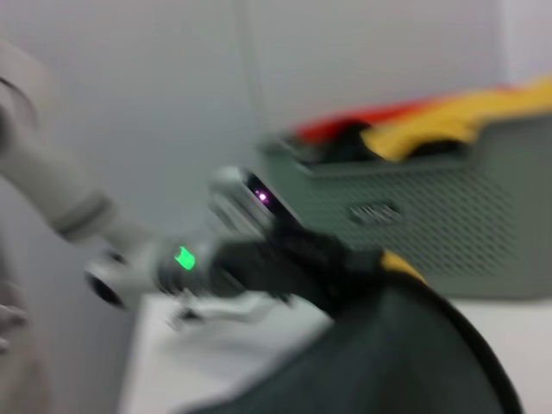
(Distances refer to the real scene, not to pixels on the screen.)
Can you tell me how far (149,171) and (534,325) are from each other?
536 mm

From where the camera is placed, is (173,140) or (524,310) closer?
(524,310)

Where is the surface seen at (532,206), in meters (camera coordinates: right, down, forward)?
(0.227, -0.002, 0.477)

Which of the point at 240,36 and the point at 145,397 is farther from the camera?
the point at 240,36

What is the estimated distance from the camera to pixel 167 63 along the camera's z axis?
742 millimetres

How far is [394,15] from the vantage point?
0.788m

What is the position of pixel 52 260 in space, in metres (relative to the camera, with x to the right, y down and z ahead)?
(-0.332, 0.074, 0.763)

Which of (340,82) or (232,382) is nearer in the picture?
(232,382)

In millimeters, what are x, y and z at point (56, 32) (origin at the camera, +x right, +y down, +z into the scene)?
(-300, -235, 703)

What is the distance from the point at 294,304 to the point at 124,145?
1.123ft

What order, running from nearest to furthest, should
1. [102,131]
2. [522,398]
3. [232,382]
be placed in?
1. [522,398]
2. [232,382]
3. [102,131]

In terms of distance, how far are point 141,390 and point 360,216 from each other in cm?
28.2

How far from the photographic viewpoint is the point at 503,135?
1.512 feet

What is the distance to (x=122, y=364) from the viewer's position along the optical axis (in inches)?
32.12

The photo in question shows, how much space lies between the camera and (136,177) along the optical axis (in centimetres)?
76.3

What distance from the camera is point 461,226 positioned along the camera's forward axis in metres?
0.507

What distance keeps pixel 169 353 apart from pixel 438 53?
59.1cm

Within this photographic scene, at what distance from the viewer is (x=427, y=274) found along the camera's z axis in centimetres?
54.5

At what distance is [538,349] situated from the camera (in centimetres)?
43.9

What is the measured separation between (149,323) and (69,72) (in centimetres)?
35.7

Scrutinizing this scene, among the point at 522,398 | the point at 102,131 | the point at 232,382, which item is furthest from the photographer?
the point at 102,131

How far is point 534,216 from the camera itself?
0.480 m

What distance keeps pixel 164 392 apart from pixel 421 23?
63.2cm
